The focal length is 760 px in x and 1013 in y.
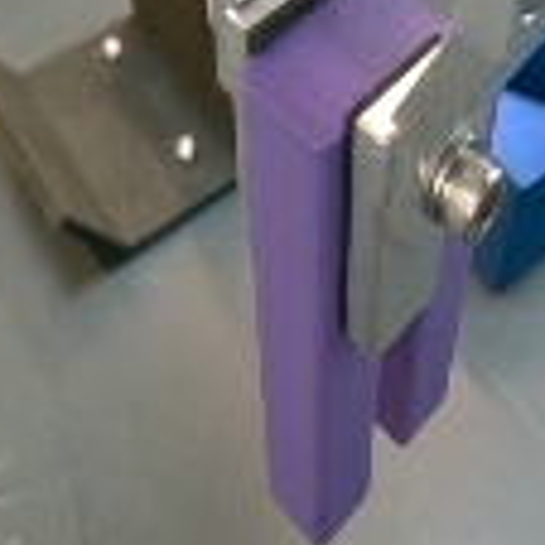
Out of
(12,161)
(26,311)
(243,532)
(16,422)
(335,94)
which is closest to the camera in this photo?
(335,94)

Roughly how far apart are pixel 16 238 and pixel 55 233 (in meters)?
0.018

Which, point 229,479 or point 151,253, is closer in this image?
point 229,479

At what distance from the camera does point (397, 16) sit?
136mm

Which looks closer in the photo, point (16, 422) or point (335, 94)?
point (335, 94)

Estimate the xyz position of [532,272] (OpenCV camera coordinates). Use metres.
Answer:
(0.122, 0.000, 0.349)

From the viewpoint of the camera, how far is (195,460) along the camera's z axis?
30.3 cm

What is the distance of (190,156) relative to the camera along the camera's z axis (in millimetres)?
381

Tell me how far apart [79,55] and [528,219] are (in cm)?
24.8

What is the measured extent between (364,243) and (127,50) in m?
0.320

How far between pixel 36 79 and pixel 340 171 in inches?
12.87

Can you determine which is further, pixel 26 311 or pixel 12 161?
pixel 12 161

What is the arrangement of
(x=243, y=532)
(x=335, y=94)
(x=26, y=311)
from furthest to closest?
(x=26, y=311)
(x=243, y=532)
(x=335, y=94)

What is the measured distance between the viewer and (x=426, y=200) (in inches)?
4.77

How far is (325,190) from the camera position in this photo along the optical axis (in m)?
0.127

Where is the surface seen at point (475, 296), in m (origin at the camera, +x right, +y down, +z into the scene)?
(0.093, 0.009, 0.343)

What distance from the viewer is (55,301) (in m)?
0.347

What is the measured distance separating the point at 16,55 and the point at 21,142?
0.361 feet

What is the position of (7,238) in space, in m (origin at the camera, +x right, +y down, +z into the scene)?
(-0.126, -0.011, 0.368)

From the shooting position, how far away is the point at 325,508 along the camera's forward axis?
0.595 ft

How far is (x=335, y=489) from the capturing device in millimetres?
181

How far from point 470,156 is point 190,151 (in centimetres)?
27.6

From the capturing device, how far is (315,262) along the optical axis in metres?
0.137
